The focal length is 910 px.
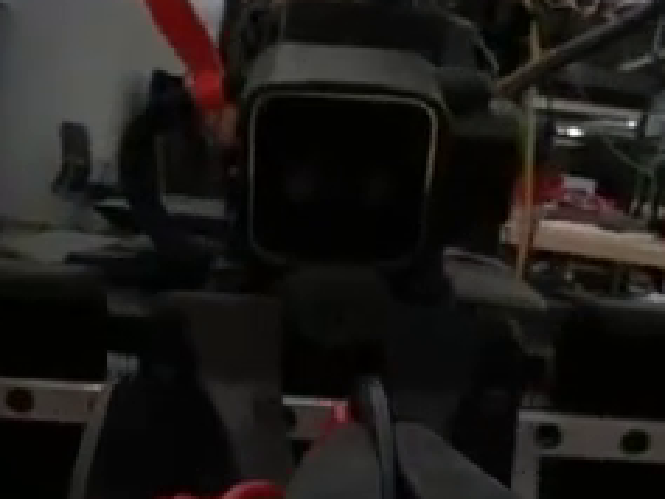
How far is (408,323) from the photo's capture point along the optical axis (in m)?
0.196

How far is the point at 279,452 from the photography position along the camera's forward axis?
6.83 inches

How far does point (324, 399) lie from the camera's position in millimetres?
191

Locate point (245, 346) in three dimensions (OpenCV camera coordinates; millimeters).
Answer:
(-18, 20, 190)

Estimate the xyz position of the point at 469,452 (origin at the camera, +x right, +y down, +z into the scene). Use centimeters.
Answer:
(2.8, 4.2, 18.6)

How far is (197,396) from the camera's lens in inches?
7.21

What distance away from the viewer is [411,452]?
0.093 m

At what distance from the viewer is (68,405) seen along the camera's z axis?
20.2cm

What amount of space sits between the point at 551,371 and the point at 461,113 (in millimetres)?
63

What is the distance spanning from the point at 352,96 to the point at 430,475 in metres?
0.128

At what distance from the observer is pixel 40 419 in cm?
20.3

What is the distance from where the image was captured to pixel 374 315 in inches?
7.82

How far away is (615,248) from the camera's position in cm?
246.0

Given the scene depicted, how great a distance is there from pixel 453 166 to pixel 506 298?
33 millimetres

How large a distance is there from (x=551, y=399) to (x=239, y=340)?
73 millimetres

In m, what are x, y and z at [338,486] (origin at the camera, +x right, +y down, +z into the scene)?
(0.000, 0.022, 0.083)

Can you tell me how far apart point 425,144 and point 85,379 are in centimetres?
9.4
